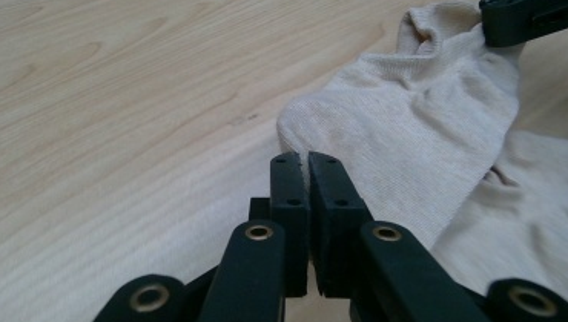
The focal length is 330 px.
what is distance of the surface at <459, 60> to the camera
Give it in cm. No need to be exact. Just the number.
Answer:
18
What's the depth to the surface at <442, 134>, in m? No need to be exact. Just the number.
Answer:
0.15
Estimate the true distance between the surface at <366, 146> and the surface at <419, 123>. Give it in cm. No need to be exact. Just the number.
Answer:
4
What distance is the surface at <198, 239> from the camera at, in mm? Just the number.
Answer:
153
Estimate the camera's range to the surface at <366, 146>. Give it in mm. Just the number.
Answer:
141
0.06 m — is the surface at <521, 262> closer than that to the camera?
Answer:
no
